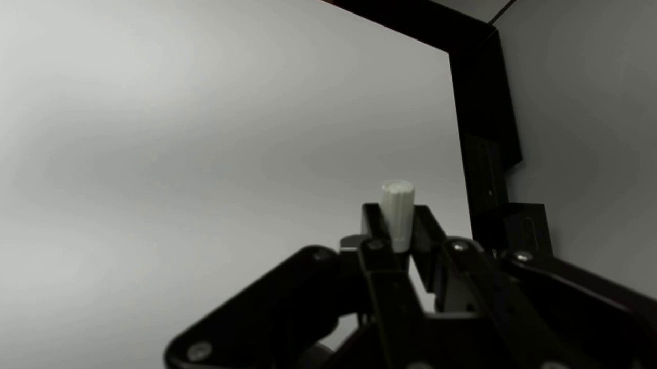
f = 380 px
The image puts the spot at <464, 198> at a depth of 0.607 m.
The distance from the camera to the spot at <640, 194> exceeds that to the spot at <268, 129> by 0.134 m.
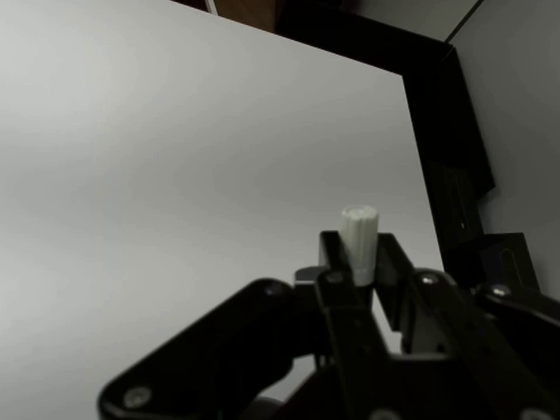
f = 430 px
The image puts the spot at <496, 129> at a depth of 0.912 m.
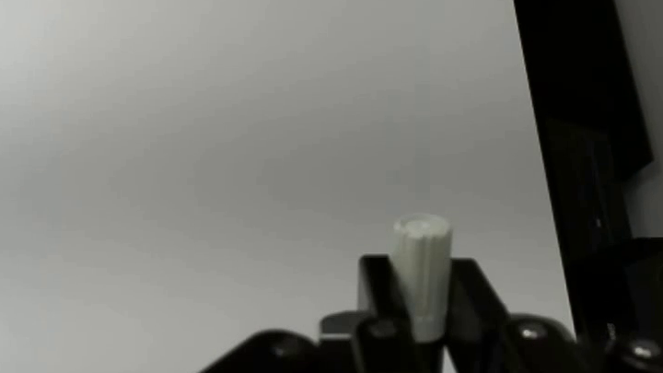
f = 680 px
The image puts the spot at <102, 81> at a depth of 0.500 m.
